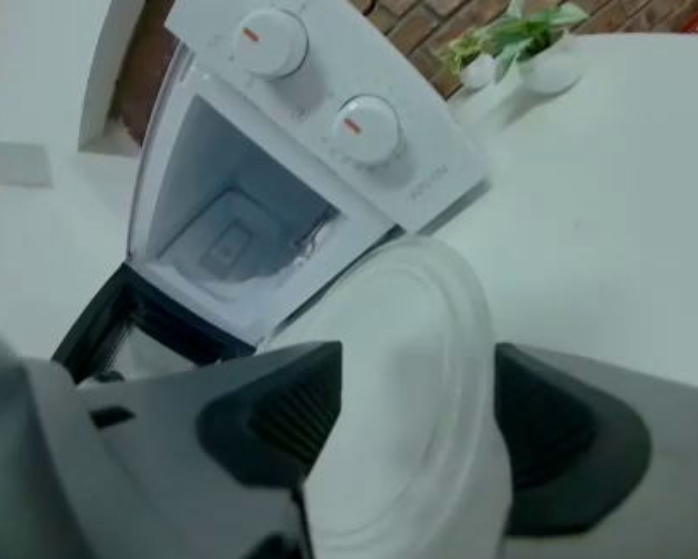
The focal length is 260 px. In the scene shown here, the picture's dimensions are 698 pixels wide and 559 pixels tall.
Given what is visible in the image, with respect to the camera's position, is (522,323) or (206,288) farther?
(206,288)

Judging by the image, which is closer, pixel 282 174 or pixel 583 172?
pixel 583 172

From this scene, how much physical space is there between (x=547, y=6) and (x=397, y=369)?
654mm

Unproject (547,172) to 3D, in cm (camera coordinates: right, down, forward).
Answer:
(12.5, -6.4, 12.3)

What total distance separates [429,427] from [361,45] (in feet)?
0.687

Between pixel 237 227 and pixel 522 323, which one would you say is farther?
pixel 237 227

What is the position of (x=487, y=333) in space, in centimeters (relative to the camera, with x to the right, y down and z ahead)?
(6.8, 3.0, 11.9)

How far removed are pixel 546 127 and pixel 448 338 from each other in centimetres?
17.6

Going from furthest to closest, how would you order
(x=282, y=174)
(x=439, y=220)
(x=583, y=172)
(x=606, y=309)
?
(x=282, y=174) > (x=439, y=220) > (x=583, y=172) > (x=606, y=309)

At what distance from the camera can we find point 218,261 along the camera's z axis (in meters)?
0.476

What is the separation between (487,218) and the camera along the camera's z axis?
0.514ft

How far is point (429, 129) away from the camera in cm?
13.5

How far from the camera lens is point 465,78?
287mm

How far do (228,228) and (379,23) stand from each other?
1.650ft

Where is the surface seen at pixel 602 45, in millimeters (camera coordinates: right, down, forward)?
(235, -217, 104)

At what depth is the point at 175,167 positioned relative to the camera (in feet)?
0.806

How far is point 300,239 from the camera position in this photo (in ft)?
1.542

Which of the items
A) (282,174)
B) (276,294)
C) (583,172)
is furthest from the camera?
(282,174)

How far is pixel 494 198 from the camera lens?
0.522 feet

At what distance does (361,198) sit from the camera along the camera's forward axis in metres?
0.218

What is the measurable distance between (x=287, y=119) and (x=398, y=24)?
0.427 metres

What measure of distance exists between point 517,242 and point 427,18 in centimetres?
49.6

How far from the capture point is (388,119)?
0.127 metres
